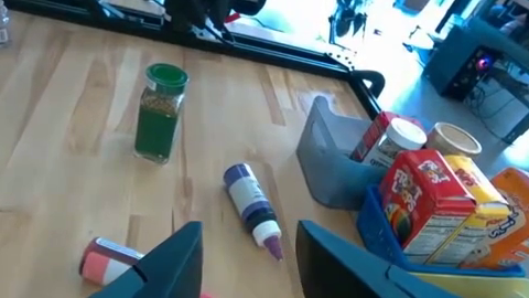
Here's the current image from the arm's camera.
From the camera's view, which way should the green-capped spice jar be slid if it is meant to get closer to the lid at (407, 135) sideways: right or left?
right
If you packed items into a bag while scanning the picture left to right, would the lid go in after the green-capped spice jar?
yes
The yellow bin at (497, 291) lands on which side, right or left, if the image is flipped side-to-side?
left
